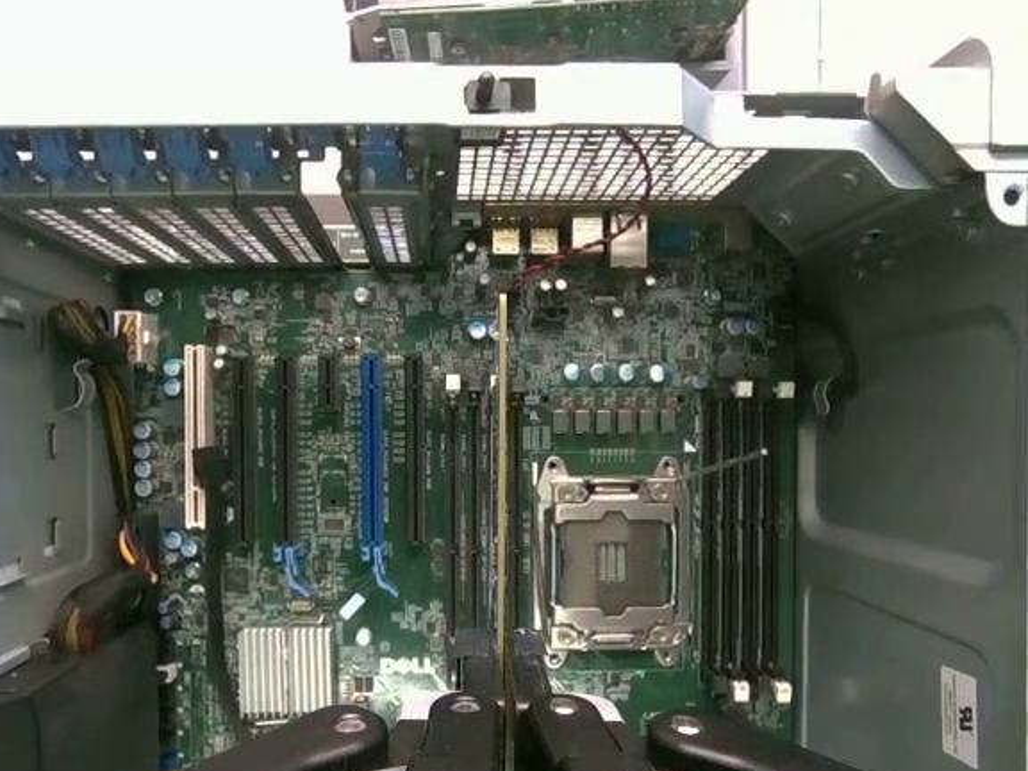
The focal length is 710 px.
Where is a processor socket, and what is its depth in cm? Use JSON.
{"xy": [613, 534], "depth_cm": 33.9}
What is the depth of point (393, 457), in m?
0.339
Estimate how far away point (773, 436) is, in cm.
34.1
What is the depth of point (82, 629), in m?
0.270
